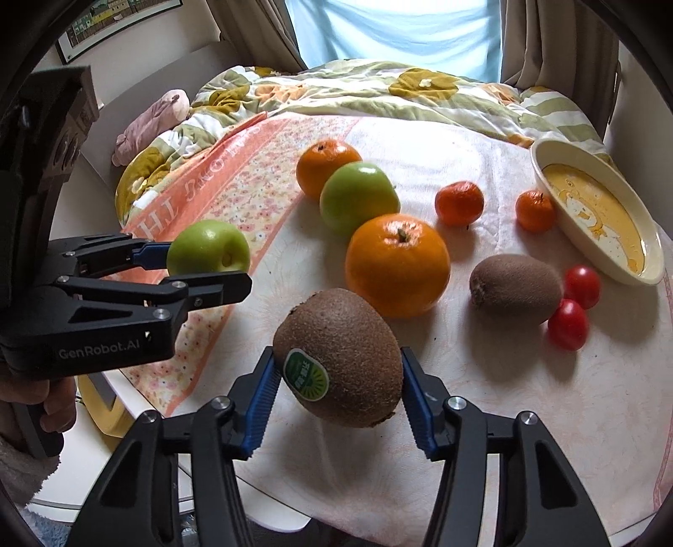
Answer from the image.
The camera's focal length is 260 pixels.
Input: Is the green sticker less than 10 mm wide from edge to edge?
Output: no
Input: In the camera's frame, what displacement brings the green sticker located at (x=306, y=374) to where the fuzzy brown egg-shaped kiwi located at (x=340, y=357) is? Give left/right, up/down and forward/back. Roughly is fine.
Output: 12 mm to the right, 7 mm up, 2 mm back
